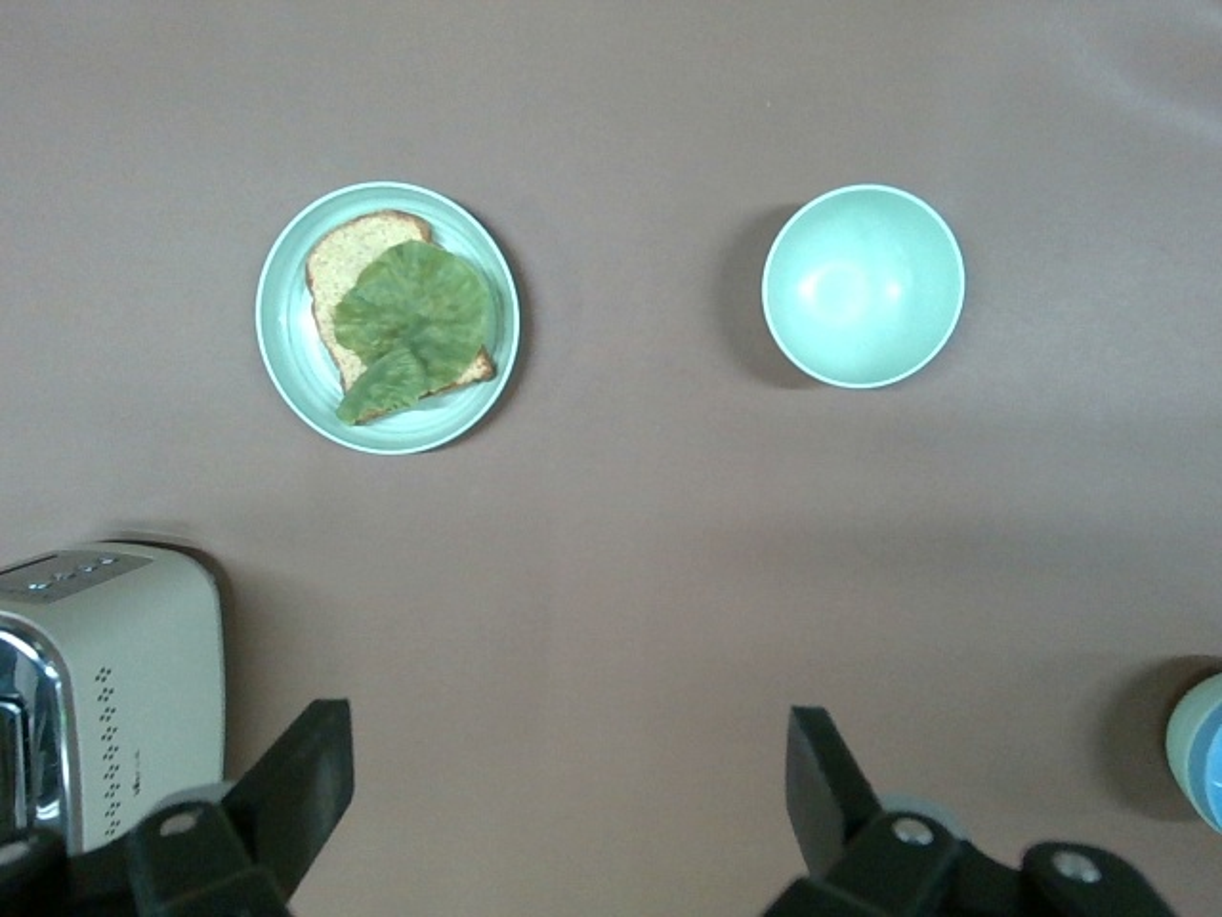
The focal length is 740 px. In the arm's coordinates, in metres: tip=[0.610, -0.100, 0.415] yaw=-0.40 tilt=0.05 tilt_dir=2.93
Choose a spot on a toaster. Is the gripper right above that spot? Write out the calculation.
Toaster: pixel (107, 688)
Spot straight below the gripper: (631, 493)
Error right in the image ~ -0.331 m
Error up in the image ~ -0.101 m
Image right, in the arm's axes = (cos(yaw), sin(yaw)) = (cos(-0.40), sin(-0.40)) = (0.921, -0.389)
Image up, in the arm's axes = (-sin(yaw), cos(yaw)) = (0.389, 0.921)
Move = error right * image right + error up * image up = -0.331 * (0.921, -0.389) + (-0.101) * (0.389, 0.921) = (-0.344, 0.036) m
New position = tip + move = (0.610, -0.100) + (-0.344, 0.036) = (0.266, -0.064) m
Distance to move = sqrt((-0.344)**2 + 0.036**2) = 0.346 m
Lined up (within 0.02 m)? 0.346 >= 0.02, so no
